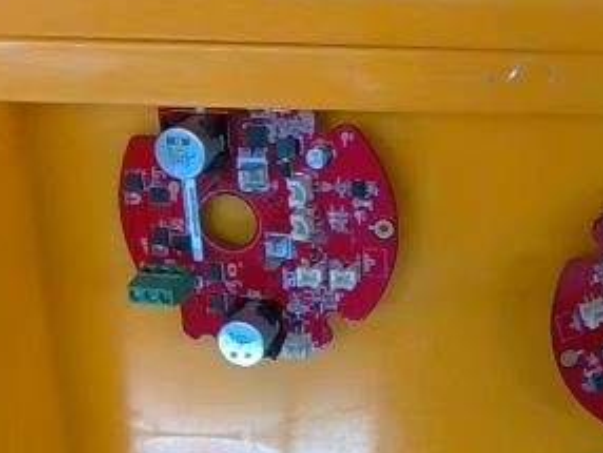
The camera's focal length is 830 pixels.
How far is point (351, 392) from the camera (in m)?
0.29
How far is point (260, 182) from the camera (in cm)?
25.5
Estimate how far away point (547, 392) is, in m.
0.29
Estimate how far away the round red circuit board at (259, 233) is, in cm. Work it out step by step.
Actual span ≈ 8.9 cm
Opposite edges: (125, 233), (397, 233)
Span in the image = 397 - 125 = 272 px
Depth = focal length · actual span / span in the image = 830 · 8.9 / 272 = 27.2 cm
